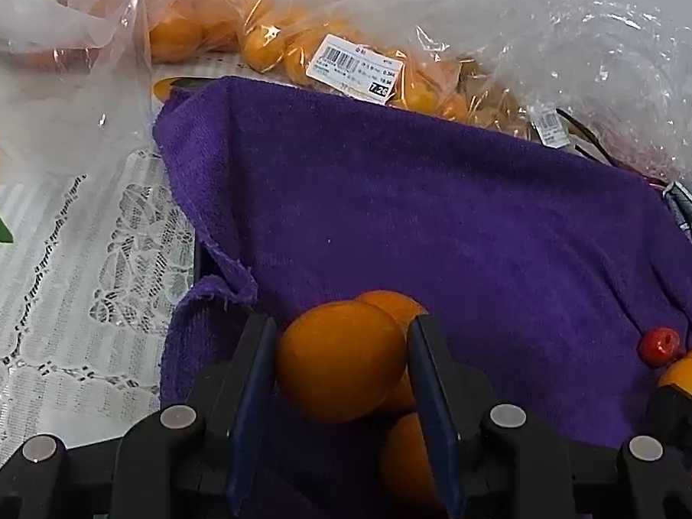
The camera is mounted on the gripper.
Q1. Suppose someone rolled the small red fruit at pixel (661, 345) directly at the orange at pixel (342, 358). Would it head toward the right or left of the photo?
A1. left

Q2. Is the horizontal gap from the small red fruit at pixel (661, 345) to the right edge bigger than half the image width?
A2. no

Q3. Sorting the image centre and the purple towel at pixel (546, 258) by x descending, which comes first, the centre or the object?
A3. the object

